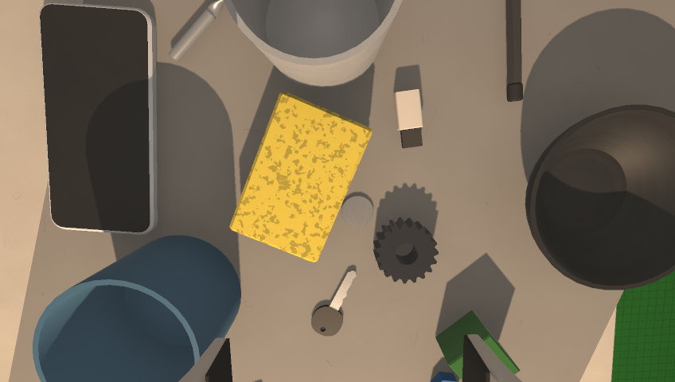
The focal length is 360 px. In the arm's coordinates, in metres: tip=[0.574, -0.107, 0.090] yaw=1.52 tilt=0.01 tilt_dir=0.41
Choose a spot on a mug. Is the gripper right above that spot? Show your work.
Mug: at (135, 320)
Where the gripper would land: (343, 254)
Offset right in the image: about -0.157 m
Offset up in the image: about -0.047 m
Image right, in the arm's axes = (cos(yaw), sin(yaw)) = (cos(1.52), sin(1.52)) = (0.051, 0.999)
Image up, in the arm's axes = (-sin(yaw), cos(yaw)) = (-0.999, 0.051)
Move = offset right * image right + offset up * image up = -0.157 * (0.051, 0.999) + (-0.047) * (-0.999, 0.051) = (0.039, -0.159) m
Target = tip + move = (0.574, -0.107) + (0.039, -0.159) = (0.613, -0.266) m
Length of the move = sqrt(0.039^2 + (-0.159)^2) = 0.164 m
Lined up (within 0.02 m)? 0.164 >= 0.02, so no
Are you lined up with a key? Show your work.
Key: at (332, 311)
Where the gripper would land: (343, 254)
Offset right in the image: about -0.009 m
Offset up in the image: about -0.044 m
Image right, in the arm's axes = (cos(yaw), sin(yaw)) = (cos(1.52), sin(1.52)) = (0.051, 0.999)
Image up, in the arm's axes = (-sin(yaw), cos(yaw)) = (-0.999, 0.051)
Move = offset right * image right + offset up * image up = -0.009 * (0.051, 0.999) + (-0.044) * (-0.999, 0.051) = (0.043, -0.011) m
Target = tip + move = (0.574, -0.107) + (0.043, -0.011) = (0.617, -0.118) m
Length of the move = sqrt(0.043^2 + (-0.011)^2) = 0.044 m
Lined up (within 0.02 m)? 0.044 >= 0.02, so no
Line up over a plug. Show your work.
Plug: at (408, 117)
Where the gripper would land: (343, 254)
Offset right in the image: about 0.044 m
Offset up in the image: about 0.097 m
Image right, in the arm's axes = (cos(yaw), sin(yaw)) = (cos(1.52), sin(1.52)) = (0.051, 0.999)
Image up, in the arm's axes = (-sin(yaw), cos(yaw)) = (-0.999, 0.051)
Move = offset right * image right + offset up * image up = 0.044 * (0.051, 0.999) + 0.097 * (-0.999, 0.051) = (-0.095, 0.049) m
Target = tip + move = (0.574, -0.107) + (-0.095, 0.049) = (0.479, -0.058) m
Length of the move = sqrt((-0.095)^2 + 0.049^2) = 0.107 m
Lined up before the move (within 0.02 m)? 0.107 >= 0.02, so no
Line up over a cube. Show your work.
Cube: at (454, 343)
Where the gripper would land: (343, 254)
Offset right in the image: about 0.077 m
Offset up in the image: about -0.059 m
Image right, in the arm's axes = (cos(yaw), sin(yaw)) = (cos(1.52), sin(1.52)) = (0.051, 0.999)
Image up, in the arm's axes = (-sin(yaw), cos(yaw)) = (-0.999, 0.051)
Move = offset right * image right + offset up * image up = 0.077 * (0.051, 0.999) + (-0.059) * (-0.999, 0.051) = (0.063, 0.074) m
Target = tip + move = (0.574, -0.107) + (0.063, 0.074) = (0.637, -0.033) m
Length of the move = sqrt(0.063^2 + 0.074^2) = 0.097 m
Lined up before the move (within 0.02 m)? 0.097 >= 0.02, so no
